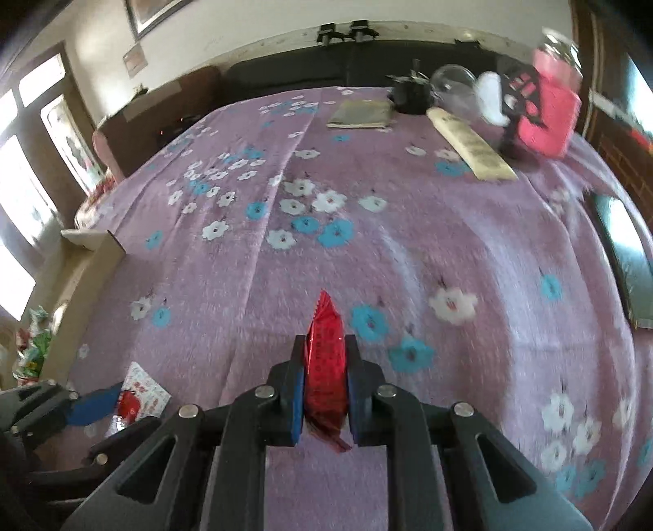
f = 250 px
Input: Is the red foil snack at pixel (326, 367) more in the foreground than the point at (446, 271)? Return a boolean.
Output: true
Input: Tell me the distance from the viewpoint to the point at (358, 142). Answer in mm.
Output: 251mm
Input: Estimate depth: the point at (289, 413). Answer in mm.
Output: 73mm
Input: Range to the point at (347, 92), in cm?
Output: 38.2cm
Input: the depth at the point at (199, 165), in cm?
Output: 30.1cm
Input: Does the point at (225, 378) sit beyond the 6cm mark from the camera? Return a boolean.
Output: true
